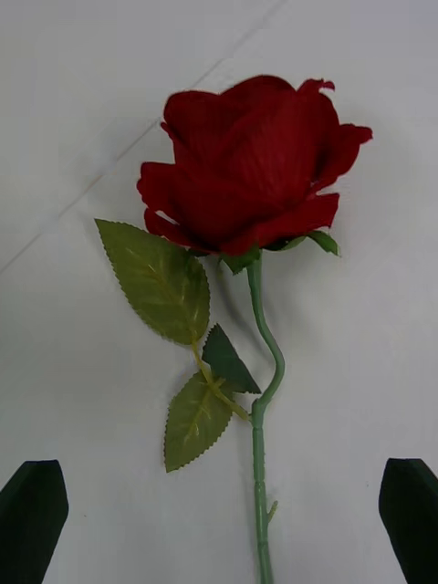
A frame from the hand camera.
1. Can you tell if the spot at pixel (237, 116) is closer to the camera than the spot at pixel (76, 533)? Return a boolean.
true
2. Under 40 cm from the camera, the spot at pixel (233, 303)? Return a boolean.
true
3. Determine whether the spot at pixel (209, 395) is located at a distance greater than 10 cm from the camera. Return a boolean.
true
4. how far is it the spot at pixel (159, 487) to the spot at pixel (76, 533)
(Unit: cm)
5.5 cm
5. Estimate, in the real 3D scene, the distance from the spot at pixel (237, 116) to the spot at pixel (233, 303). (Unit: cm)
9.4 cm
6. Range to the spot at pixel (46, 213)? (Unit: cm)
19.2 cm
7. Guess how far the spot at pixel (338, 92) is from the lens. (Unit: cm)
17.8 cm
8. what is distance of the spot at pixel (159, 487) to the camera
(Unit: cm)
19.1 cm
